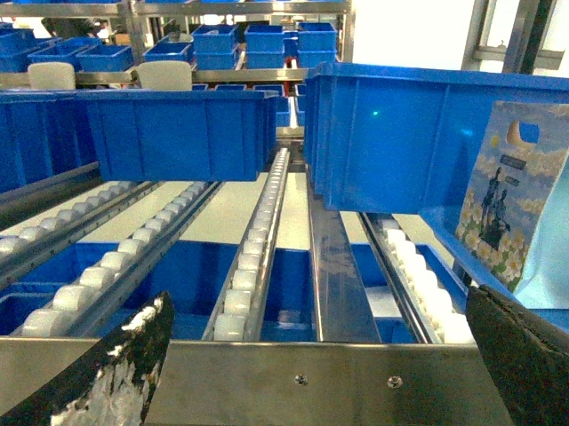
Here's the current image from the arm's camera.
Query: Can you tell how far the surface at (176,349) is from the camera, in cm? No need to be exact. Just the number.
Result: 21
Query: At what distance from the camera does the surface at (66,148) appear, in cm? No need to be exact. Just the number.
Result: 69
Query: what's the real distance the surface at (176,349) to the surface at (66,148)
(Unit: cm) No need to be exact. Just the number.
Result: 64
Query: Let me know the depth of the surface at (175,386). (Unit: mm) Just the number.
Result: 214
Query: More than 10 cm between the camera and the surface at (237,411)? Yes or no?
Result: yes
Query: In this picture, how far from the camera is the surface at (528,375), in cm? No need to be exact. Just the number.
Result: 8
